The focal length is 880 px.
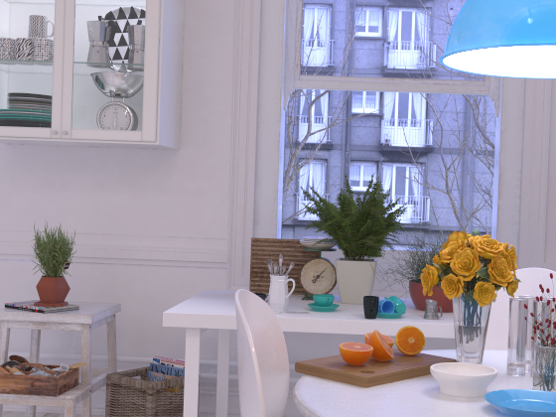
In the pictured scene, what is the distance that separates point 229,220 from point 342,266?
0.81 m

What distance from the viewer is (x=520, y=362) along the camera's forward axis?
2.08 m

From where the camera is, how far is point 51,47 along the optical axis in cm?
379

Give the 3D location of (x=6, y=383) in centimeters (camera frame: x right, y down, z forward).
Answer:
(-102, 66, 342)

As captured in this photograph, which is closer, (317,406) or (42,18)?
(317,406)

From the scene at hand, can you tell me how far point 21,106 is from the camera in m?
3.81

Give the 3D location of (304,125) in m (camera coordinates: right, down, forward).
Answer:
(0.22, -0.70, 7.42)

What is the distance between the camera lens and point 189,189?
4135 mm

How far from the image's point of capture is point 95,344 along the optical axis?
13.8 ft

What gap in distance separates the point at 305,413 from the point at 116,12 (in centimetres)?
248

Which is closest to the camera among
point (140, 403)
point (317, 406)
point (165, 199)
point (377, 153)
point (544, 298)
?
point (317, 406)

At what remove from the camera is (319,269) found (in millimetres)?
3618

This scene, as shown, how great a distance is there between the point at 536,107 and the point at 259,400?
8.94ft

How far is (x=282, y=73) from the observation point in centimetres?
412

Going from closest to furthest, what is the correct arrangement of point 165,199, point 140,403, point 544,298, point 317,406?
point 317,406, point 544,298, point 140,403, point 165,199

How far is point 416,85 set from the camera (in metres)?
4.14

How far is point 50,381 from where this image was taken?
11.1 feet

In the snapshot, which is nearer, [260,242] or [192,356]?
[192,356]

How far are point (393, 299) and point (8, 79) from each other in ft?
6.21

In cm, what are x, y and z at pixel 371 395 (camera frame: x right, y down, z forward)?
(20, 39, 184)

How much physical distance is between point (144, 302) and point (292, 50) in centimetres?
138

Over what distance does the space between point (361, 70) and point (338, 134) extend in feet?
10.5

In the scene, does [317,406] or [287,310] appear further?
[287,310]
